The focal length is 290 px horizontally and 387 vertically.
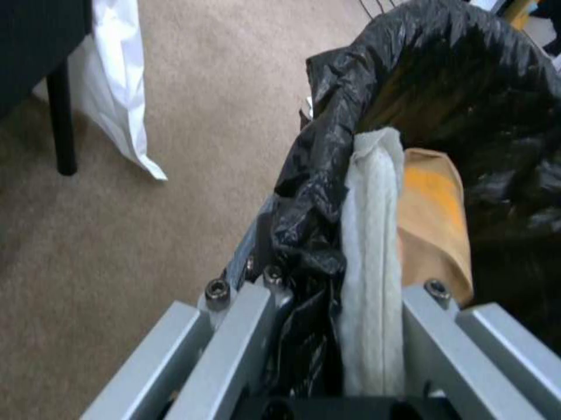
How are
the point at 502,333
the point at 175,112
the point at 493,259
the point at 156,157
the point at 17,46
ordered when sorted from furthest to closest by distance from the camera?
the point at 175,112
the point at 156,157
the point at 17,46
the point at 493,259
the point at 502,333

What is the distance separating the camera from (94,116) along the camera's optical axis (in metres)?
0.483

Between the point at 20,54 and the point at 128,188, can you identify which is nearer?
the point at 20,54

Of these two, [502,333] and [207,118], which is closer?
[502,333]

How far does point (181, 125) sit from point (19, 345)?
38.7cm

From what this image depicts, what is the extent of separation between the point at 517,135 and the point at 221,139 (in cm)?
55.7

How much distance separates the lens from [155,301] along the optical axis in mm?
437

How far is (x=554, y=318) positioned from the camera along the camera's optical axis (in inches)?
6.74

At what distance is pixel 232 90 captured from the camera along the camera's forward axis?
73.7 centimetres

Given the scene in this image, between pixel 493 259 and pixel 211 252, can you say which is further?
pixel 211 252

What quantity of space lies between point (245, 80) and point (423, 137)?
0.664 metres

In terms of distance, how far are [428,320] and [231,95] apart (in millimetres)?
713

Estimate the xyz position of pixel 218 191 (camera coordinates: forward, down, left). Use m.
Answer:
(0.581, -0.030, 0.123)

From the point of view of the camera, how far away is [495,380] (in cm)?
6.0

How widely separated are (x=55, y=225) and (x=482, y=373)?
51.7cm

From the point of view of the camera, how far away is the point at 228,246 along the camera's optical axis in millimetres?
537

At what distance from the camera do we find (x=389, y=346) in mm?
84

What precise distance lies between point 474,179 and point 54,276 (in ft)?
1.620

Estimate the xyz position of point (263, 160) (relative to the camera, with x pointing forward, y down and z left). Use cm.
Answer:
(68.0, -8.9, 3.7)

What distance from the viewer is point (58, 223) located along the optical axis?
42.0 centimetres

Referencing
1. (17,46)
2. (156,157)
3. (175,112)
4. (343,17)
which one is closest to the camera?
(17,46)

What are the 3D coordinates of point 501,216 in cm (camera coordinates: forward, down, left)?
(19.1, 0.3, -15.1)

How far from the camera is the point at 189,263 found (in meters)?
0.487
